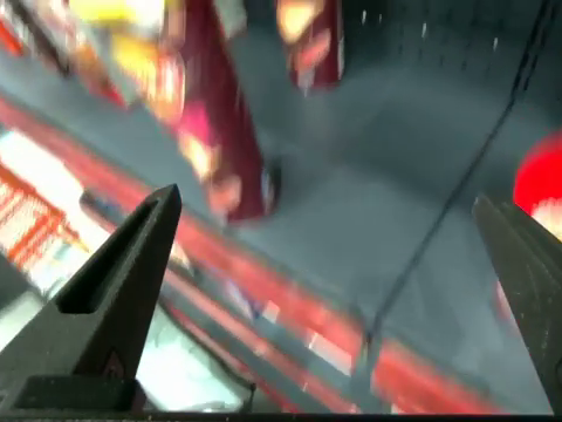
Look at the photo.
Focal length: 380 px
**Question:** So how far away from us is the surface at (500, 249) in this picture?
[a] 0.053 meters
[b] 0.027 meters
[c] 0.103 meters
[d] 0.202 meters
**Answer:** c

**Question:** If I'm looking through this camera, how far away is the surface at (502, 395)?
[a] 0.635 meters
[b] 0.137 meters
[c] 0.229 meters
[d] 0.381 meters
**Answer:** c

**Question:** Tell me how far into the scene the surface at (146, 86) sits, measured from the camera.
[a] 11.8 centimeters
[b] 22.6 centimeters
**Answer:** b

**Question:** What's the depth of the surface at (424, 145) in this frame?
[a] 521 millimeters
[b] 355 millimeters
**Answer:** b

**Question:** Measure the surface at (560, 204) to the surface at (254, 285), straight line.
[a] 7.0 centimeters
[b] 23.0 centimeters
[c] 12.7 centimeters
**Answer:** b

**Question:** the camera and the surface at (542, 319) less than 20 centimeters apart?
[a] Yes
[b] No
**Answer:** a

